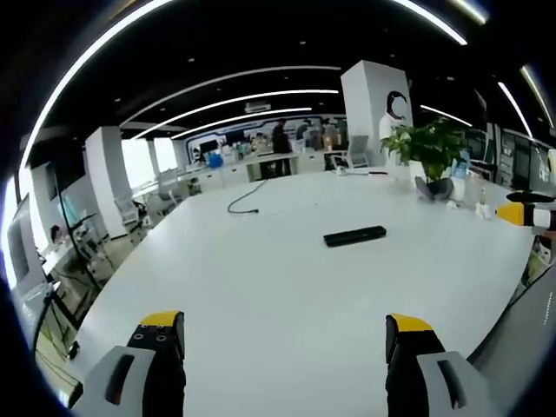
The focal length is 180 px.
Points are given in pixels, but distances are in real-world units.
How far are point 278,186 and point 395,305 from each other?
832mm

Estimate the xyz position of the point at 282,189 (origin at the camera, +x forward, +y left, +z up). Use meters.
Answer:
(0.875, 0.024, 0.163)

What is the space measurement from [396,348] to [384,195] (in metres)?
0.681

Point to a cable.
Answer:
(255, 210)

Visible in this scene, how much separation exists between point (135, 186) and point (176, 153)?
70.90 inches

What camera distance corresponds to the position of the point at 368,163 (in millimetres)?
2764

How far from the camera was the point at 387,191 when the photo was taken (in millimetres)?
672

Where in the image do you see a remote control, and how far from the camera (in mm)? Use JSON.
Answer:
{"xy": [354, 235], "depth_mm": 393}

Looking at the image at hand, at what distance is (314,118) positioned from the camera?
5.162 meters

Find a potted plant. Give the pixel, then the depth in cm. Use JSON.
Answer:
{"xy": [428, 156], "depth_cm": 52.1}

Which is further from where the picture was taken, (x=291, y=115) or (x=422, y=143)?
(x=291, y=115)

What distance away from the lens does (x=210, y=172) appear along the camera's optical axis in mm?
2582

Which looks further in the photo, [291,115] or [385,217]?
[291,115]

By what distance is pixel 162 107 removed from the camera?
9.747ft

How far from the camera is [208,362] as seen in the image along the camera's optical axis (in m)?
0.174

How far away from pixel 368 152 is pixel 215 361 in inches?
130.80

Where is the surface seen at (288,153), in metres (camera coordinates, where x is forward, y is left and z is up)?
(3.254, -0.020, 1.311)

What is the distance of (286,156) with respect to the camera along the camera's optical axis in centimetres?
291.4

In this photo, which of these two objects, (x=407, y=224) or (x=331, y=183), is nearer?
(x=407, y=224)

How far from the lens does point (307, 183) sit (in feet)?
3.002
